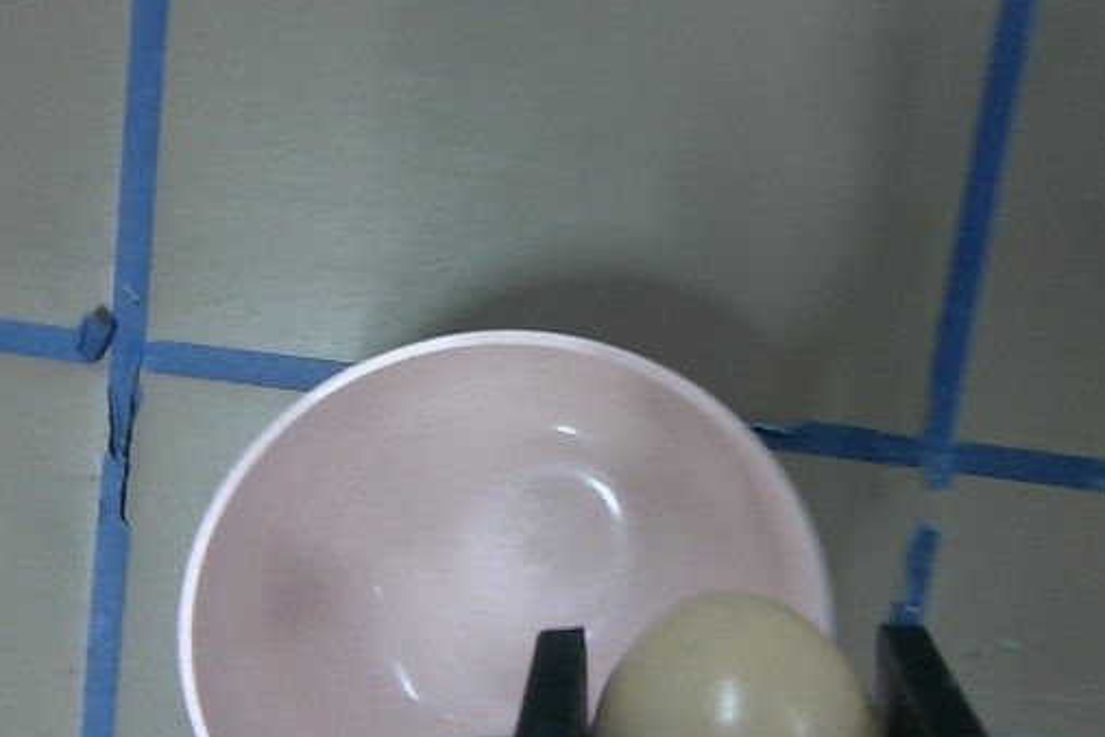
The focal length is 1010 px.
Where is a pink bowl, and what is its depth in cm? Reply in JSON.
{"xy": [478, 489], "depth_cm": 28.9}
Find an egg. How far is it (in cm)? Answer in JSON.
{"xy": [735, 729], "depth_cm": 12.9}
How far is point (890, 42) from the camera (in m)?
0.284
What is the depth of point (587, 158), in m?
0.287
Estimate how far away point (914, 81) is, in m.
0.285
